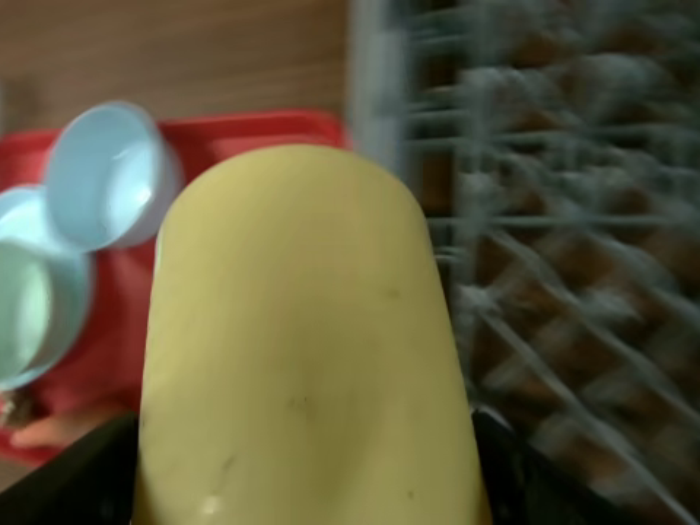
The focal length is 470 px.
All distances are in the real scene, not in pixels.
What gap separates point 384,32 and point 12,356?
16.12 inches

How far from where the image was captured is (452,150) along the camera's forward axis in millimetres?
320

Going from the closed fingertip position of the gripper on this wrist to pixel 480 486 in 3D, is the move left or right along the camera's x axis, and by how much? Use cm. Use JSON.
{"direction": "right", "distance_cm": 3.2}

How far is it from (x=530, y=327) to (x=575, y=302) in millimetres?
29

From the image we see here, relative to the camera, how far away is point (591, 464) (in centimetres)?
27.7

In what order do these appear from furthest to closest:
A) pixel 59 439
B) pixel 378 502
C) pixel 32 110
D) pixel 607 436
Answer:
pixel 32 110
pixel 59 439
pixel 607 436
pixel 378 502

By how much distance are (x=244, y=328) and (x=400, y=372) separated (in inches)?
1.07

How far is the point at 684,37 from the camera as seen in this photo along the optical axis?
0.28 m

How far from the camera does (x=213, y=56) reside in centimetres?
39.7

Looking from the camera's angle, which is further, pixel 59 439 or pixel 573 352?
pixel 59 439

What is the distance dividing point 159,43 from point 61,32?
136mm

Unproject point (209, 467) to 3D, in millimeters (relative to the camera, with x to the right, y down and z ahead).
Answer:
(-21, 31, 70)

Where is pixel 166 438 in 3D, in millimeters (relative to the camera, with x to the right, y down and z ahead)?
(-30, 29, 75)

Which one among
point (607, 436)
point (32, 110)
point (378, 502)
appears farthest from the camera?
point (32, 110)

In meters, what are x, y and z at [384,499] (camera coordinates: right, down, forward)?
(0.005, 0.035, 0.071)

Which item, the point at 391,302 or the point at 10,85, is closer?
the point at 391,302

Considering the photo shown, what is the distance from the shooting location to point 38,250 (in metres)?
0.41

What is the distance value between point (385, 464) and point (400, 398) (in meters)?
0.01

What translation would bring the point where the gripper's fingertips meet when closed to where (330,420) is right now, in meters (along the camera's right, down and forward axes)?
(0.007, -0.010, -0.021)

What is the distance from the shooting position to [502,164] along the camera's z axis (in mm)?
302

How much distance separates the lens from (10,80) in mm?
473

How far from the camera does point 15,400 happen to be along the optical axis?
0.38m

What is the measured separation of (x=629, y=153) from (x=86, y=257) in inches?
15.79

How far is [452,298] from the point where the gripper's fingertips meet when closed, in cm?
22.3

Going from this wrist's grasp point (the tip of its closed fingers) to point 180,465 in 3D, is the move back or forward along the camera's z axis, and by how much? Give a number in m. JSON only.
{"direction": "back", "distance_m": 0.023}

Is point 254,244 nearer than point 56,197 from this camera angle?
Yes

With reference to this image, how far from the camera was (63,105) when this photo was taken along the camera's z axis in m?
0.44
